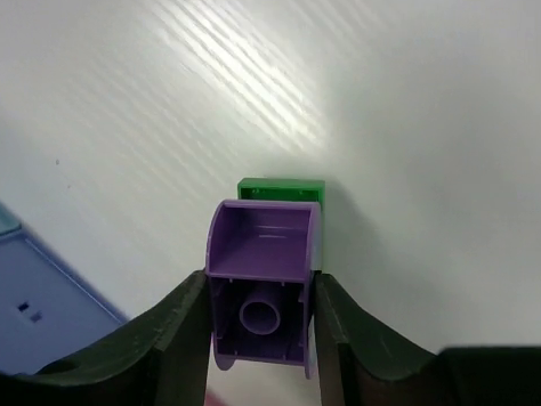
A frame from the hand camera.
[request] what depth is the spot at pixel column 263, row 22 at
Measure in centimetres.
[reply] Approximately 18.2 centimeters
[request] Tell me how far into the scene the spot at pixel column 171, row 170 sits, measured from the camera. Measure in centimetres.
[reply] Approximately 20.0 centimeters
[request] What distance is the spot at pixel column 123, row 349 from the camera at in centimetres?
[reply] Approximately 8.4 centimeters
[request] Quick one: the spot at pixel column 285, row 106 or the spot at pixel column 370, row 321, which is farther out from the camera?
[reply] The spot at pixel column 285, row 106
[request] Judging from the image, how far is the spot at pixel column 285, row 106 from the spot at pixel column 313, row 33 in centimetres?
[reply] Approximately 3.0 centimeters
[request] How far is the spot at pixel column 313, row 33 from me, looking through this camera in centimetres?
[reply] Approximately 18.0 centimeters
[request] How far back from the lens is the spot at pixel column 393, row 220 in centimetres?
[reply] Approximately 18.8 centimeters
